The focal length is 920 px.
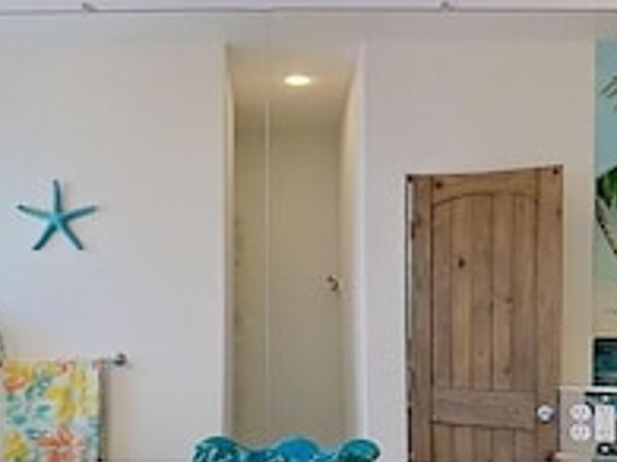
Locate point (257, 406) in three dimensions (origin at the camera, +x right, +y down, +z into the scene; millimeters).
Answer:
(-98, 338, 1734)

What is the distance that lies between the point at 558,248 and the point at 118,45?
90 centimetres

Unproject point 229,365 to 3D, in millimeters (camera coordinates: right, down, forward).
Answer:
(-153, 262, 1756)

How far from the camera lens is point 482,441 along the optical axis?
169 cm

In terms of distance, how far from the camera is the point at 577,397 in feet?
5.62

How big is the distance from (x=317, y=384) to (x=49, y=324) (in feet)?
1.73

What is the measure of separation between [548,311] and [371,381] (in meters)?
0.36

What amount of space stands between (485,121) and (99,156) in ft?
2.42

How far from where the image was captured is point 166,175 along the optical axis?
181cm

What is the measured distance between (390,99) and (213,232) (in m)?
0.42

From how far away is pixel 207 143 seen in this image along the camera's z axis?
1.83 metres

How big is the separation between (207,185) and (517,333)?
66cm

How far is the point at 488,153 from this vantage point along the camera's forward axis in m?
1.82

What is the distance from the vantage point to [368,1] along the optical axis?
1.73 metres

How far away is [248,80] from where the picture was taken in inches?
70.4

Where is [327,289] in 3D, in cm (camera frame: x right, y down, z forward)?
(4, 12, 179)

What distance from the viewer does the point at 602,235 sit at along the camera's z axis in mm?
1764

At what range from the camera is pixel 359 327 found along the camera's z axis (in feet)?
5.89
